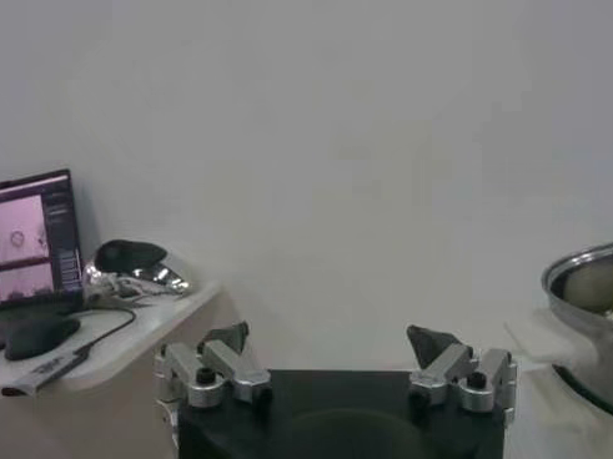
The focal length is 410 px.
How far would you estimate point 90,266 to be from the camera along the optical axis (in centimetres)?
71.6

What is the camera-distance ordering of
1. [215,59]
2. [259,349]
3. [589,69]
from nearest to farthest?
[589,69] < [215,59] < [259,349]

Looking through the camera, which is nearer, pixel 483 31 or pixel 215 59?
pixel 483 31

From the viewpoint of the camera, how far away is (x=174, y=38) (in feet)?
2.377

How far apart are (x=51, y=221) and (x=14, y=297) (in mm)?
174

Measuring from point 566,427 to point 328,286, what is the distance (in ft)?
1.467

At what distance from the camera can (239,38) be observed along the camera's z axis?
0.705 m

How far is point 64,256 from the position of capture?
2.535ft

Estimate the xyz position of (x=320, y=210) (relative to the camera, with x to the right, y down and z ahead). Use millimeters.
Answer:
(24, -34, 717)

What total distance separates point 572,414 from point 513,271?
384 millimetres

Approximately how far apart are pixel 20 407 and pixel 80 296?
0.349m

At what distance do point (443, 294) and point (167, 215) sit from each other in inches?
20.37

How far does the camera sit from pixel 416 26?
65.2cm

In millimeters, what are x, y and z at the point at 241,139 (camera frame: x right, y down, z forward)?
(-114, -159, 726)

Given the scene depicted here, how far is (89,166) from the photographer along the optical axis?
2.576 ft

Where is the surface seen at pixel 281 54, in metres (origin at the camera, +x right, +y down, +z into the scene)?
(-0.042, -0.297, 0.696)

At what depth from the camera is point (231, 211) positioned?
29.38 inches

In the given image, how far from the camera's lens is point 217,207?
749 millimetres

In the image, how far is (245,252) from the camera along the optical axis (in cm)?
75.1

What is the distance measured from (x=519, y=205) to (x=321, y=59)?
40.5 cm

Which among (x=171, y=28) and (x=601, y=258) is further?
(x=171, y=28)

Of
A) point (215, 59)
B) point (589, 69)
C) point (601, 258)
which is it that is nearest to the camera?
point (601, 258)

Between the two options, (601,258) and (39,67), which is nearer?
(601,258)
